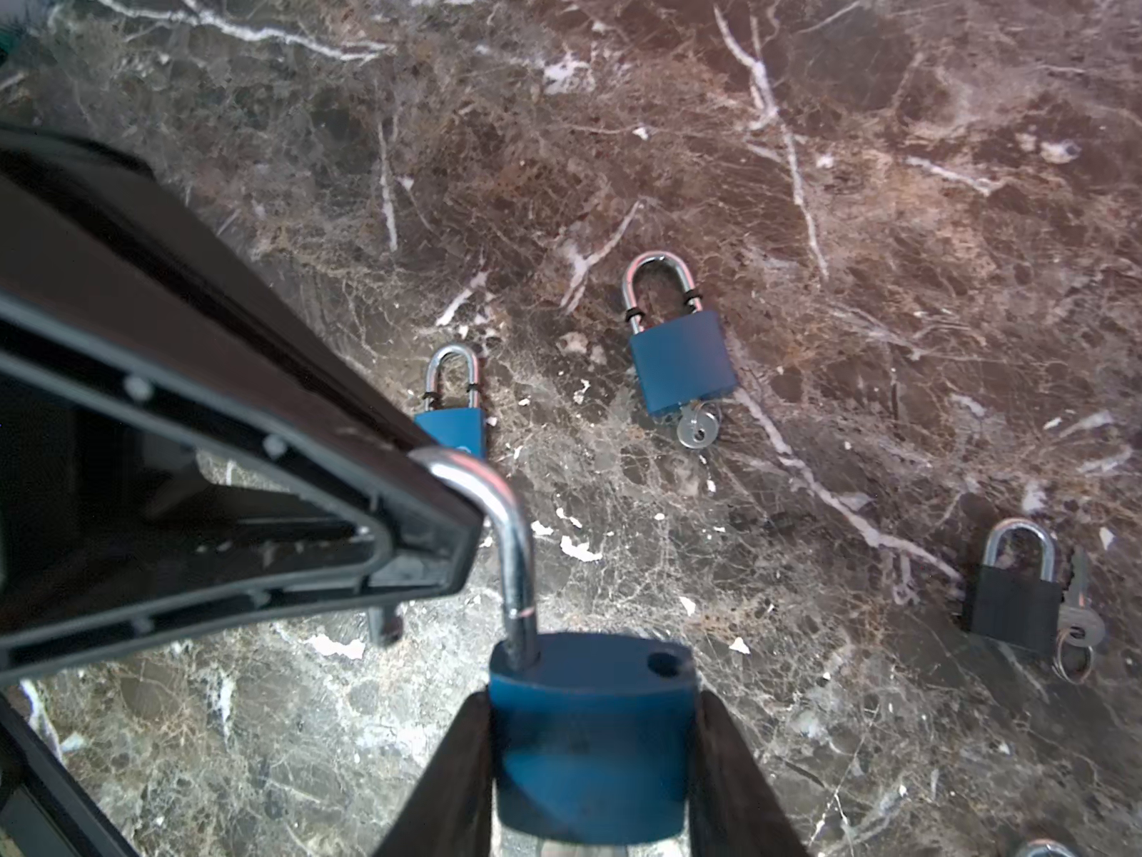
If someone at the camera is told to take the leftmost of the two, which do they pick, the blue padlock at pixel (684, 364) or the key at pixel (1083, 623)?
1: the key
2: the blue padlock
2
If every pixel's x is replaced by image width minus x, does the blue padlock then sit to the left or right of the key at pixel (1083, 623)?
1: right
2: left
1
